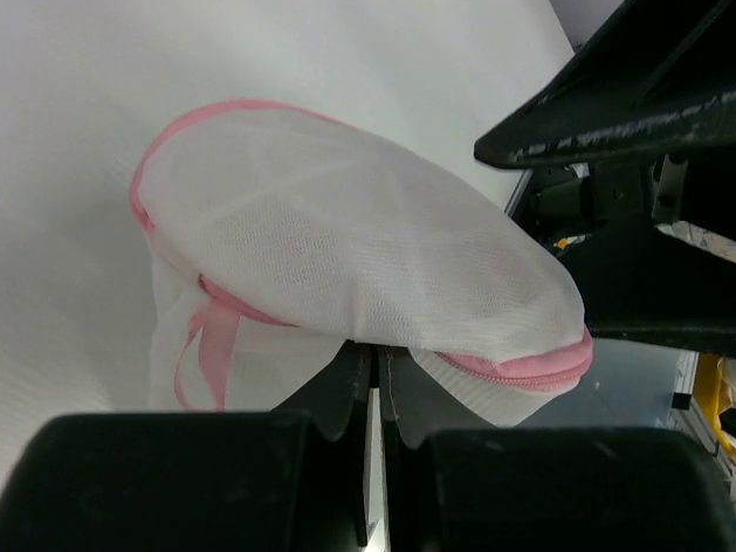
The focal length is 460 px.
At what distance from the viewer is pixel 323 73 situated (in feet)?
1.149

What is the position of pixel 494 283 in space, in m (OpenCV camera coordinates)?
(0.038, 0.002, 0.136)

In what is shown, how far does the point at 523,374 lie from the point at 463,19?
1.478ft

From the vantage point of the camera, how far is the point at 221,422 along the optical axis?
0.113ft

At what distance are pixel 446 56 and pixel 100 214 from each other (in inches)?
13.72

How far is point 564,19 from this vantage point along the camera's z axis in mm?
632

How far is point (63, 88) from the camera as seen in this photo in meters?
0.242

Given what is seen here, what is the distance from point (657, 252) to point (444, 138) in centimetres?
29.4

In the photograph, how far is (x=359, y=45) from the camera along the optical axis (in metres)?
0.375

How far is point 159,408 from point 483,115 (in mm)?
407

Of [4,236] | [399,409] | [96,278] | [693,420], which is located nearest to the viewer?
[399,409]

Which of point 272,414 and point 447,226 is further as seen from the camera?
point 447,226

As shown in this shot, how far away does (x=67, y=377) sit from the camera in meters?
0.236

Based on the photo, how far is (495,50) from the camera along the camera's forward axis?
1.641 ft

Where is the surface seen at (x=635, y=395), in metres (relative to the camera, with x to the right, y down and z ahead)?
(0.397, 0.178, 0.668)

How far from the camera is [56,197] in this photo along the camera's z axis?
0.237m

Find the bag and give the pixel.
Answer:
(343,247)

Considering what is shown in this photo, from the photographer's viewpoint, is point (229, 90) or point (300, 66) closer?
point (229, 90)
